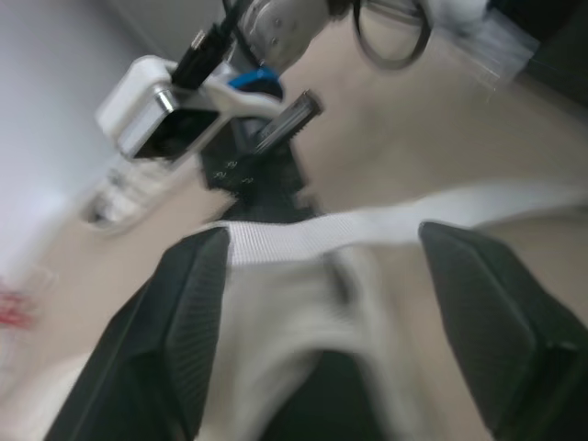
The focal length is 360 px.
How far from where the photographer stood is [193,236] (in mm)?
85

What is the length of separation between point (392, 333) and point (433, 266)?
77mm

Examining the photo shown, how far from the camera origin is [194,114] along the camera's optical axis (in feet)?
0.60

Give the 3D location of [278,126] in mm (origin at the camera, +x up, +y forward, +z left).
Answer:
(52, 205, 10)

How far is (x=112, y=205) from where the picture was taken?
454 mm

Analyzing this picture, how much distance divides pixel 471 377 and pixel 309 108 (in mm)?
156

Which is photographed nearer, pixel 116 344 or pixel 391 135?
pixel 116 344

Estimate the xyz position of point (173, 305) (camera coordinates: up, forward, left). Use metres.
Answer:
(-0.016, 0.063, 0.022)

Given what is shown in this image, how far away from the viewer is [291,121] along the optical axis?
0.20m

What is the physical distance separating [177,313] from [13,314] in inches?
22.37

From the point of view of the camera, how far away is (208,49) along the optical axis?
166 millimetres

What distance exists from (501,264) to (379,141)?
21.5 centimetres

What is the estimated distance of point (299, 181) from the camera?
224 mm

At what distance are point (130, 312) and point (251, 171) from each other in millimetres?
159

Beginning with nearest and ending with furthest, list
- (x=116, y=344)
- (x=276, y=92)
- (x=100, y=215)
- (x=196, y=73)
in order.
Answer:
(x=116, y=344) → (x=196, y=73) → (x=276, y=92) → (x=100, y=215)

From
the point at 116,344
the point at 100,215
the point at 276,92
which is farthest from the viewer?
the point at 100,215

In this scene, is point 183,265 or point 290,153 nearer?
point 183,265

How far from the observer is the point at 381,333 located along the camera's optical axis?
0.533 ft

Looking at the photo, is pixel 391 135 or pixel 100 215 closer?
pixel 391 135

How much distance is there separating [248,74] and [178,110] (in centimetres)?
9.5

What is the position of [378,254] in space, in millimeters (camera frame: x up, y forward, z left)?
(-20, 198, -45)

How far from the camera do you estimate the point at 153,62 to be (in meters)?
0.17

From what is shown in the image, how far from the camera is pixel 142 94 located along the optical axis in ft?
0.55
